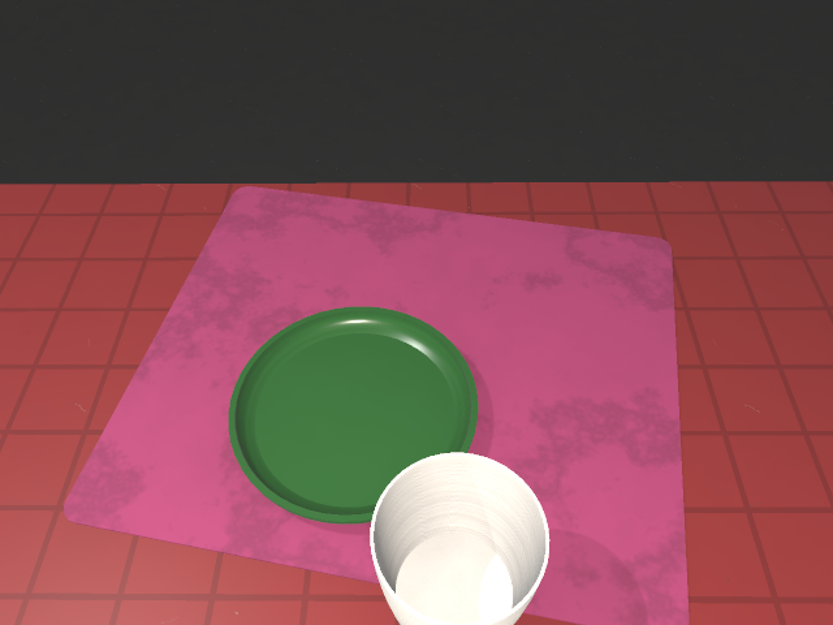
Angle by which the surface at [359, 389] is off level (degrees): 0°
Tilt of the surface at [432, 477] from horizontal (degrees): 87°
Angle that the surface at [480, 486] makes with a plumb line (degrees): 4°
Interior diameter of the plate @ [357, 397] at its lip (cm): 15.6 cm
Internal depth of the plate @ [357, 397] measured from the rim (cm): 1.3 cm
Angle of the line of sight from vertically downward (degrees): 39°
